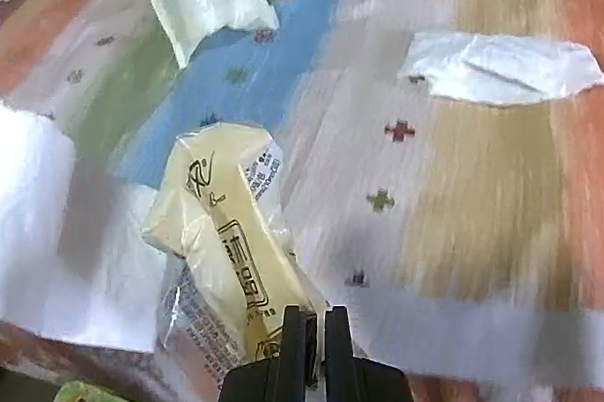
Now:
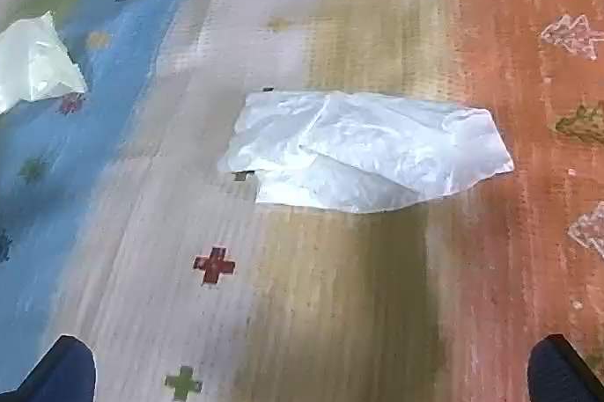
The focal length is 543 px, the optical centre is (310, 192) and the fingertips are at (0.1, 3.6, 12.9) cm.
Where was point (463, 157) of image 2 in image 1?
[572, 74]
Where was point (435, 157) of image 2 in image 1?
[553, 73]
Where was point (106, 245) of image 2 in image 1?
[310, 122]
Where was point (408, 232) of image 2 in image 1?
[537, 117]
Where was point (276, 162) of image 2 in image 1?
[443, 70]
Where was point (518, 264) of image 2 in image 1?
out of view
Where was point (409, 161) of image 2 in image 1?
[536, 74]
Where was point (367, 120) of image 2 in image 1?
[504, 50]
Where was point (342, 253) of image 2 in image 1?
[491, 128]
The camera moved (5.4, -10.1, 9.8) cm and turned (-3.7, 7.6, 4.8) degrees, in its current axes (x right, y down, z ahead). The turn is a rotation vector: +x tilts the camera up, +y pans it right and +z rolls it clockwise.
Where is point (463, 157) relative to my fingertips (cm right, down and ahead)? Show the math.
In image 1: (572, 74)
Lens distortion: too large to triangulate
Estimated depth ≈ 25.5 cm
Right of the camera ≈ 7.4 cm
Down from the camera ≈ -1.7 cm
From the fingertips = (right, down, depth) − fingertips = (7.4, -1.7, 25.5) − (0.1, 3.6, 12.9) = (7.3, -5.3, 12.6) cm
Between the fingers? no
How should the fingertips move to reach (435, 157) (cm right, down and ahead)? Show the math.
In image 1: (553, 73)
Lens distortion: too large to triangulate
Estimated depth ≈ 25.8 cm
Right of the camera ≈ 6.1 cm
Down from the camera ≈ -1.7 cm
From the fingertips = (right, down, depth) − fingertips = (6.1, -1.7, 25.8) − (0.1, 3.6, 12.9) = (6.0, -5.3, 12.9) cm
Between the fingers? no
